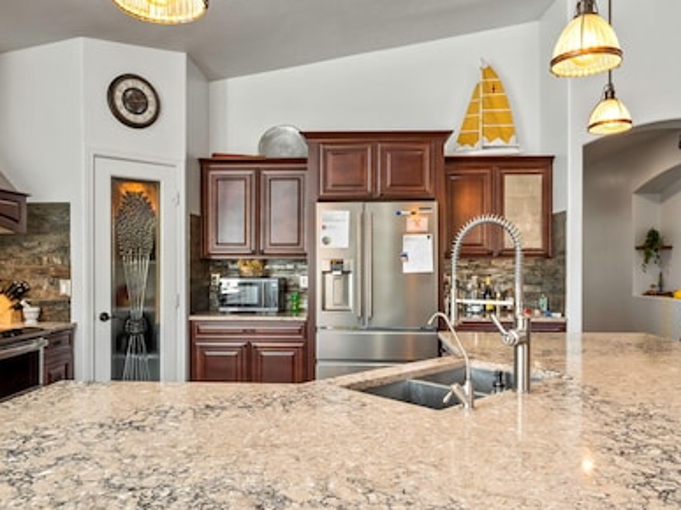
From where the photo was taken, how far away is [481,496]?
0.91 metres

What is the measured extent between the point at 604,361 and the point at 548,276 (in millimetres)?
2758

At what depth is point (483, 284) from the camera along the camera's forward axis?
4981 mm

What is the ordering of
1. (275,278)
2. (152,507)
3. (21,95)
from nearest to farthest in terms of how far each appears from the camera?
(152,507) → (21,95) → (275,278)

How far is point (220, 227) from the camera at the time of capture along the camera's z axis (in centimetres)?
481

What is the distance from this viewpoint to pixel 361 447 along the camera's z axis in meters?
1.16

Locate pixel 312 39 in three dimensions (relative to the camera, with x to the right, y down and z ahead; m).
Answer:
(-0.23, -1.76, 4.65)

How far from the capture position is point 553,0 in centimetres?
456

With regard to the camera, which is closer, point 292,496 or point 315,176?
point 292,496

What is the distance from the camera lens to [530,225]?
15.4 feet

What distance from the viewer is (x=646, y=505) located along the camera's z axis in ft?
2.89

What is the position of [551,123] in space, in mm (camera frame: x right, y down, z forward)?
(1748, -1080, 4698)

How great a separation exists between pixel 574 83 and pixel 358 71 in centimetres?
186

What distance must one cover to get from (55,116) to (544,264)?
405 cm

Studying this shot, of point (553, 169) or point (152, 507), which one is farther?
point (553, 169)

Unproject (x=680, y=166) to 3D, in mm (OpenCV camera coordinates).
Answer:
(3414, -888, 5701)

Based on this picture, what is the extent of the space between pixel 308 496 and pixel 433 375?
122 cm

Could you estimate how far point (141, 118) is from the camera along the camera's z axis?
14.1 feet

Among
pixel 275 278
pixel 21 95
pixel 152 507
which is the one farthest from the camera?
pixel 275 278

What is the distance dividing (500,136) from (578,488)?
168 inches

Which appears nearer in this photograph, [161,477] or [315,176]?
[161,477]

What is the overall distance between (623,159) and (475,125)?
2686 mm

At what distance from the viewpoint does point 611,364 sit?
2.12 meters
